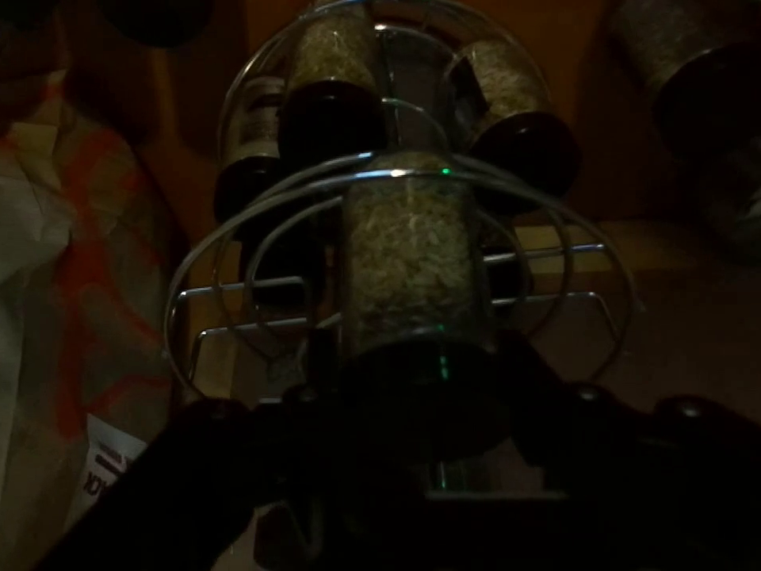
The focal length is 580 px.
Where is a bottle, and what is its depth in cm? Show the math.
Position in the image: (332, 112)
Endpoints: (287, 91), (379, 82)
Span in pixels = √((379 − 287)² + (91 − 82)²) = 92 px
Actual span ≈ 3.8 cm
Distance = focal length × actual span ÷ span in pixels = 580 × 3.8 ÷ 92 = 24.0 cm
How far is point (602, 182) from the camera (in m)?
0.38
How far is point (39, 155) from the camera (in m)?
0.30
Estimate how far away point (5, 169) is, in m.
0.28
